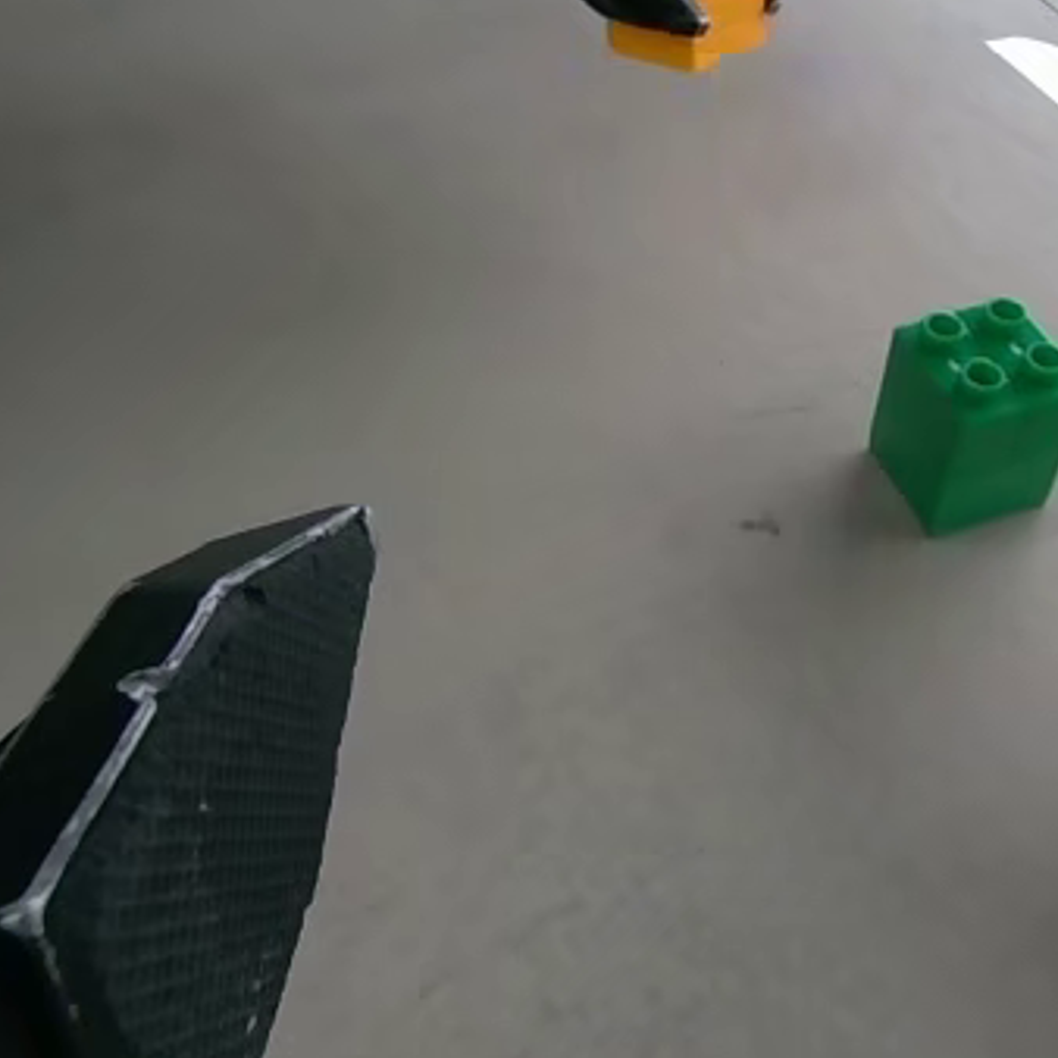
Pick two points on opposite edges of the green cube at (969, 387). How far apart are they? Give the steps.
Actual span ≈ 4.7 cm
Opposite edges: (946, 309), (1006, 511)
Span in pixels = √((1006 - 946)² + (511 - 309)²) = 211 px
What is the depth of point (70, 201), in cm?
33.8
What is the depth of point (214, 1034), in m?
0.069
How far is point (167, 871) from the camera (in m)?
0.065
